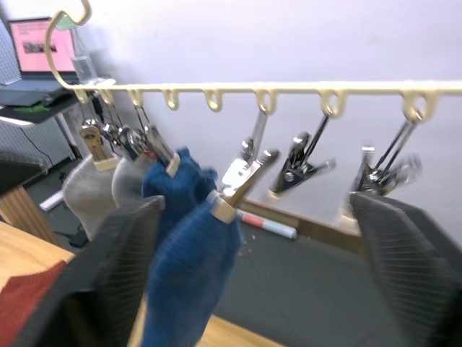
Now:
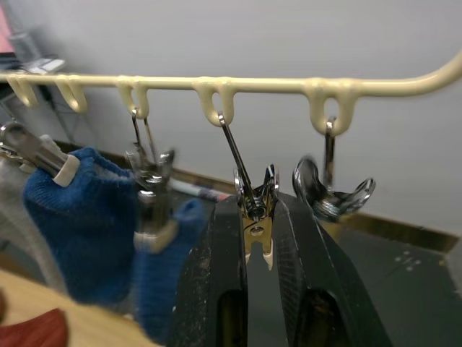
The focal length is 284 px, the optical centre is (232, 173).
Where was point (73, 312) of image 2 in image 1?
hidden
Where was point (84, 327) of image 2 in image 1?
hidden
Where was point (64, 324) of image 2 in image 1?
hidden
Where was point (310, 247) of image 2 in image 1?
on the gripper
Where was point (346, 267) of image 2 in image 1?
on the gripper
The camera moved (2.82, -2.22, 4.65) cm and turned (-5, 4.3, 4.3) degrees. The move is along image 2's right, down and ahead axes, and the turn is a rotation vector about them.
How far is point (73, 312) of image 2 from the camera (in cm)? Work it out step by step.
Same point in image 1: hidden, so can't triangulate
Depth ≈ 31.4 cm
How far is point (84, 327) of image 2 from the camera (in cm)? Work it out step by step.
Same point in image 1: hidden, so can't triangulate
Depth ≈ 30.1 cm
